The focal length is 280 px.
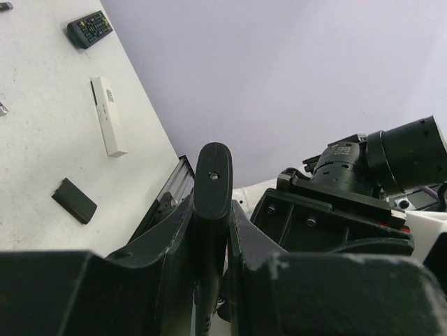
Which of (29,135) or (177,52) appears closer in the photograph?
(29,135)

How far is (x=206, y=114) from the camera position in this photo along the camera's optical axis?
0.79 metres

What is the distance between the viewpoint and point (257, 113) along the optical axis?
30.52 inches

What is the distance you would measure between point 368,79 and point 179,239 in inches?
31.42

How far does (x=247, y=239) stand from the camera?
8.8cm

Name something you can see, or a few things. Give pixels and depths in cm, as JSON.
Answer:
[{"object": "black remote control", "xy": [211, 182], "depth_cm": 10.1}, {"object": "white flat stick", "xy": [109, 116], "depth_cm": 50.0}, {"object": "black battery cover", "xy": [74, 200], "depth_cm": 37.9}]

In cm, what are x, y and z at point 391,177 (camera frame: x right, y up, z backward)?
(14.0, -0.5, -22.5)

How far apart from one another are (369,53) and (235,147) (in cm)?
42.8

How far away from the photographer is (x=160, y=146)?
28.37 inches

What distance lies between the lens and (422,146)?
0.21 meters

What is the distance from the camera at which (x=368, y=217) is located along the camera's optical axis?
186 mm

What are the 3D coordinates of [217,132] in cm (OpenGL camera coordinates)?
(-1.3, 11.2, -80.5)

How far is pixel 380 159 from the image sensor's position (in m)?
0.23

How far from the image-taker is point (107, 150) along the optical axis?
0.50 metres

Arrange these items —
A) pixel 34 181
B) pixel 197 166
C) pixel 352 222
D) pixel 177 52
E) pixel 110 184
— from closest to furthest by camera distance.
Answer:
pixel 197 166 → pixel 352 222 → pixel 34 181 → pixel 110 184 → pixel 177 52

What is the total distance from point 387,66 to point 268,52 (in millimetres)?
314

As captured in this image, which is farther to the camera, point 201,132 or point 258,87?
point 201,132

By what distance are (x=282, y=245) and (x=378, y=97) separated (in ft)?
2.37
